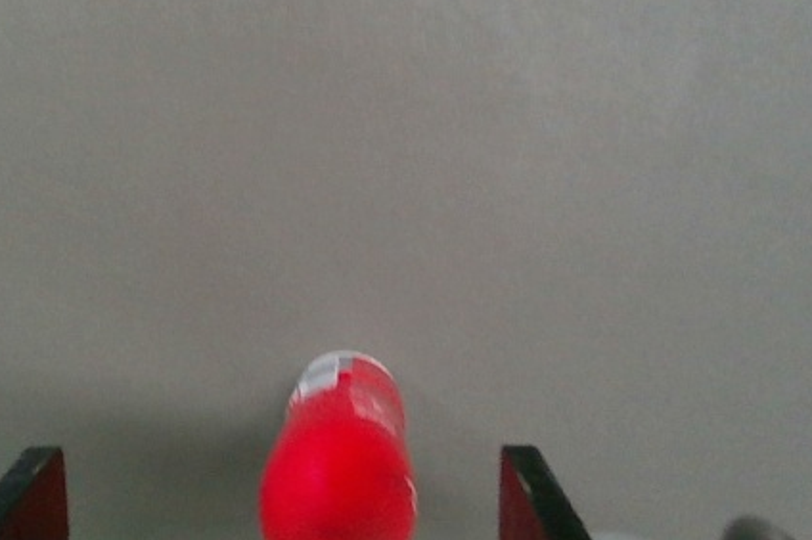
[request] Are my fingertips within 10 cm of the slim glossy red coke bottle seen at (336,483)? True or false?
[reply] True.
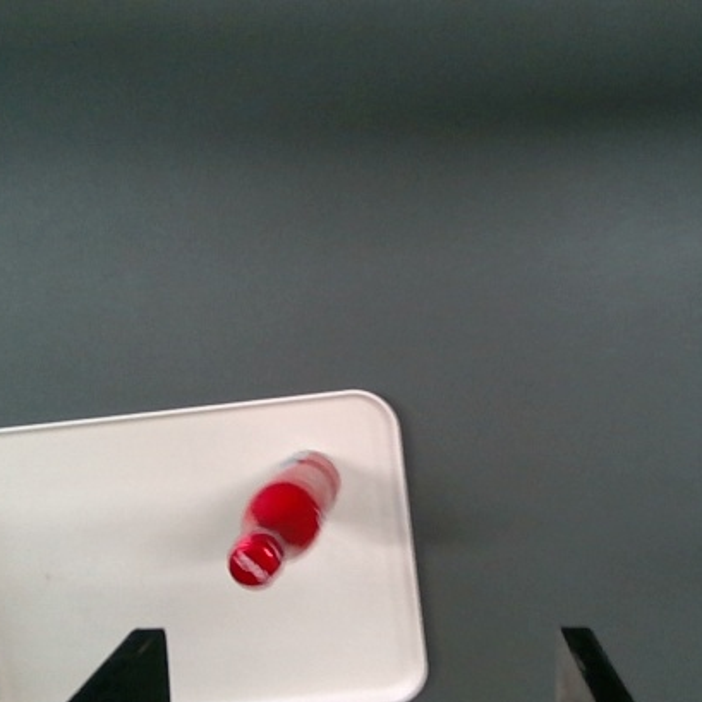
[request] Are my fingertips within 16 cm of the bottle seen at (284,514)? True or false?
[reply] False.
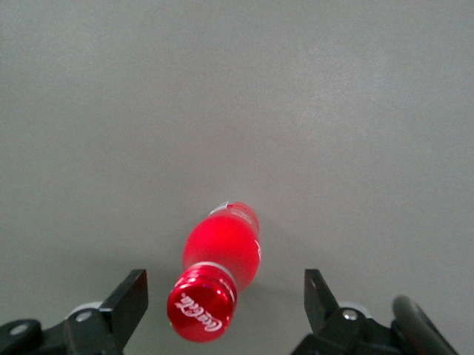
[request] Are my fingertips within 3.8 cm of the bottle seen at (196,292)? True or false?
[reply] False.
